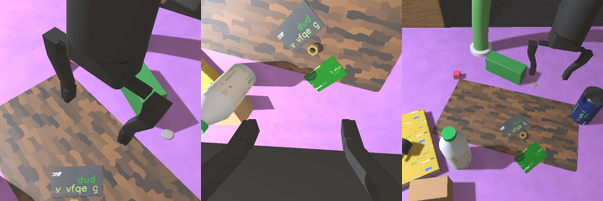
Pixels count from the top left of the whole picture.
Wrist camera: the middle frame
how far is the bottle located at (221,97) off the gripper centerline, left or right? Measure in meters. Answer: left: 0.167 meters
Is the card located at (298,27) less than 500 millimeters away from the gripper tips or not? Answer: yes
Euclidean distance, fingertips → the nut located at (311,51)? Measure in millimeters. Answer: 232 millimeters
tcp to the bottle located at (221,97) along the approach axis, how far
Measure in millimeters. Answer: 152 millimeters
